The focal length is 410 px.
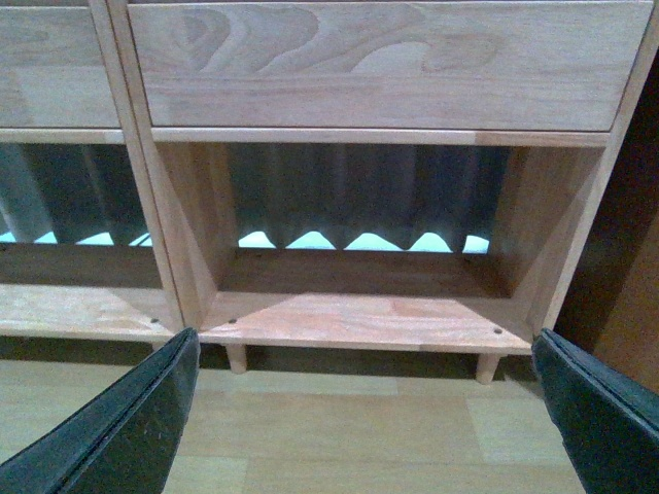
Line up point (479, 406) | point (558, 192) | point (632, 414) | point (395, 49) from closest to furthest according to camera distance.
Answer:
point (632, 414), point (395, 49), point (558, 192), point (479, 406)

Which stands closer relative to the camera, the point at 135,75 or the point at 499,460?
the point at 135,75

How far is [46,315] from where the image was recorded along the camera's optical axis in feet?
2.37

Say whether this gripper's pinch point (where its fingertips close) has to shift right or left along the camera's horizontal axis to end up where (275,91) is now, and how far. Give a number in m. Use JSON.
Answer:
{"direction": "left", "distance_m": 0.067}

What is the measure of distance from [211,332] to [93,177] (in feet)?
1.40

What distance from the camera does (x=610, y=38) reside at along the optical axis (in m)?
0.41

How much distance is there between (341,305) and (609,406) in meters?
0.69

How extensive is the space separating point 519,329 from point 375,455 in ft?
1.03

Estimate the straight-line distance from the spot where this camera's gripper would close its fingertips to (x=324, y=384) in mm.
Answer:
695

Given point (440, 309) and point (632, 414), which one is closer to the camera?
point (632, 414)

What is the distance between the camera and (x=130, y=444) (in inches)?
2.84

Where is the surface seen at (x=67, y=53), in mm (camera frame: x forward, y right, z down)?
(438, -283, -215)

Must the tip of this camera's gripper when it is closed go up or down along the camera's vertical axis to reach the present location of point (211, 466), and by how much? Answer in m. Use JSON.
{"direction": "down", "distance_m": 0.311}

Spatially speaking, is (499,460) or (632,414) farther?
(499,460)

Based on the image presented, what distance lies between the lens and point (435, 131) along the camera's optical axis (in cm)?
46.3

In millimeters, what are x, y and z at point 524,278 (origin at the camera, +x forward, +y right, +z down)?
(692, 331, 45)

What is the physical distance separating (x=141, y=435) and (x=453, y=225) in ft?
2.77

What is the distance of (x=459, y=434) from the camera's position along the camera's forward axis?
0.67 m

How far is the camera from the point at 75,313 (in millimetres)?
725

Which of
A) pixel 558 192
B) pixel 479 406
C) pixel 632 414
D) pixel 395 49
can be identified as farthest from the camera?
pixel 479 406

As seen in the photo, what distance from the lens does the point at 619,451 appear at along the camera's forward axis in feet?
0.24

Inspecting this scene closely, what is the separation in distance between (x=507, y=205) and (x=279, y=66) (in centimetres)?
52.4

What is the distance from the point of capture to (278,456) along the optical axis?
2.114 ft

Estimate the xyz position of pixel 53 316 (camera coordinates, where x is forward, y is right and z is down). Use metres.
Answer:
(0.718, -0.489, 0.115)

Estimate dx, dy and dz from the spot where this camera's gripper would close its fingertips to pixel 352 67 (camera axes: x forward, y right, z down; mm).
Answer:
(332, 17, -218)

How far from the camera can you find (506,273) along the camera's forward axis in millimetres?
764

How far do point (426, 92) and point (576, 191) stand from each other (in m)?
0.25
